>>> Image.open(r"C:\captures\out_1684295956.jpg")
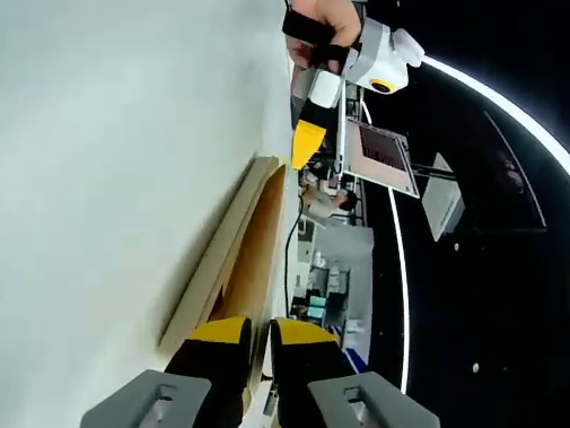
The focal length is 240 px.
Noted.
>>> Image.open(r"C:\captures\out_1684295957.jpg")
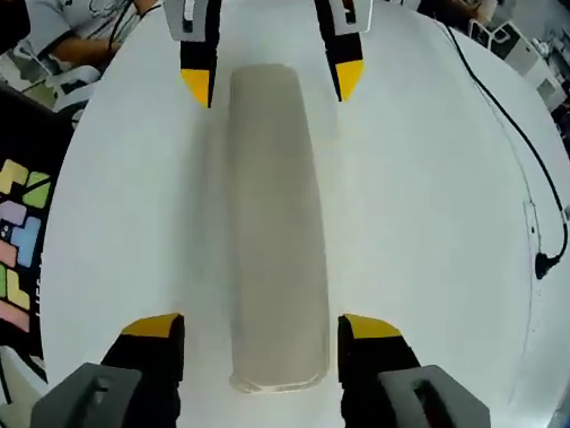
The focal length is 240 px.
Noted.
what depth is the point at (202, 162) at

0.6 feet

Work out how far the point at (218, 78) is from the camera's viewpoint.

0.7 feet

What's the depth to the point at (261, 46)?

0.7 feet

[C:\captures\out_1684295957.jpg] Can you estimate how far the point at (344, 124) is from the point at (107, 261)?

0.7 feet

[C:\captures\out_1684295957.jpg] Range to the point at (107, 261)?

0.5 feet

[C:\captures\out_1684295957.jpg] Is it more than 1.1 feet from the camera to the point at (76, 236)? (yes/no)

No

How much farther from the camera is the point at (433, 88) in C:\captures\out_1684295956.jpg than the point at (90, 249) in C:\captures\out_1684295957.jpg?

10.0 feet

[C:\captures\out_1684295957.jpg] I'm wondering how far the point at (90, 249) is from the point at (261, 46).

0.9 feet

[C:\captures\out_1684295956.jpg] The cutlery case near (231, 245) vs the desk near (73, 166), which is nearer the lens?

The desk

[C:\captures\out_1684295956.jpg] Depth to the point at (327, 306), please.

12.2 feet

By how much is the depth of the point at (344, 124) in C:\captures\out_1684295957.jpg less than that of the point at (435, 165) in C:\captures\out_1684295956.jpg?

9.2 feet

